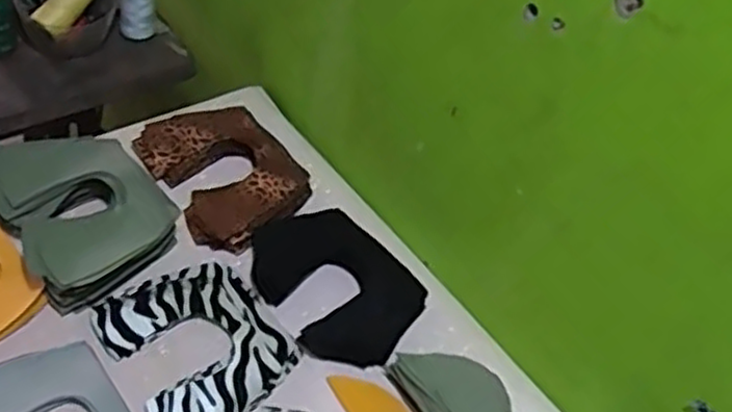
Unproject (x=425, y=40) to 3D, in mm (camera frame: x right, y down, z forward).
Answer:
(48, -145, 680)

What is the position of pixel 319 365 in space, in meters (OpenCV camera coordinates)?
(-0.045, 0.139, 0.674)

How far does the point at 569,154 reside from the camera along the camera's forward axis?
1.990 feet

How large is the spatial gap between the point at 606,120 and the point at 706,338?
164mm

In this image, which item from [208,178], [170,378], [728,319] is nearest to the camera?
[728,319]

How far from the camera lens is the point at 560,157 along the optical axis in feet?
2.012

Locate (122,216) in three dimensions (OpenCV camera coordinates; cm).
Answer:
(-22.8, 1.1, 67.8)

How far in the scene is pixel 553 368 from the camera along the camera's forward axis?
702 mm

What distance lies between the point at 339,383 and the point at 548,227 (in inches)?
8.56

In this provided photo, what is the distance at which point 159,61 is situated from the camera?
916 mm

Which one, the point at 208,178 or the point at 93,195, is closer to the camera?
the point at 93,195

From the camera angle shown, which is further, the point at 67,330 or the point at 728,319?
the point at 67,330

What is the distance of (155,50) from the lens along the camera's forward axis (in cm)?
92.2

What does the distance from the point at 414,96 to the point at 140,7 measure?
15.69 inches

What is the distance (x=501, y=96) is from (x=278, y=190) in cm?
24.8

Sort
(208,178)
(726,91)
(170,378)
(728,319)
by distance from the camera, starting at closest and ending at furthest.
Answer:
(726,91) → (728,319) → (170,378) → (208,178)

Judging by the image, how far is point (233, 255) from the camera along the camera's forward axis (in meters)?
0.729

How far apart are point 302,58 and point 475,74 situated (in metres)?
0.244

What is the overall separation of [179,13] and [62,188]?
1.188 ft

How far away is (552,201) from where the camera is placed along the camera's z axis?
2.095ft

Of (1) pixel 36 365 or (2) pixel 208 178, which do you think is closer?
(1) pixel 36 365

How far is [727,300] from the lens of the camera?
1.828 feet

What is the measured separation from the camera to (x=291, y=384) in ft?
2.147
